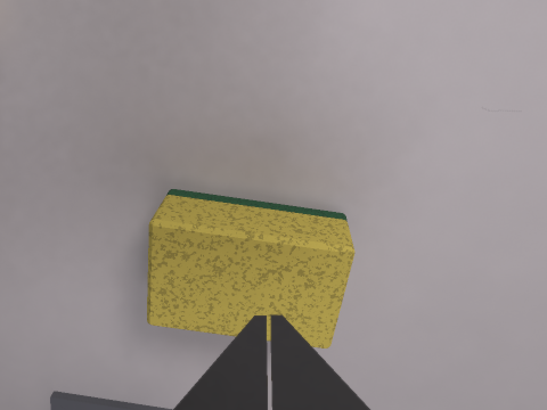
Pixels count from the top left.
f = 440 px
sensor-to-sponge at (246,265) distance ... 18.6 centimetres
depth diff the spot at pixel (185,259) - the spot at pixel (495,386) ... -7.1 centimetres
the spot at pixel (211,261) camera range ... 18.5 centimetres
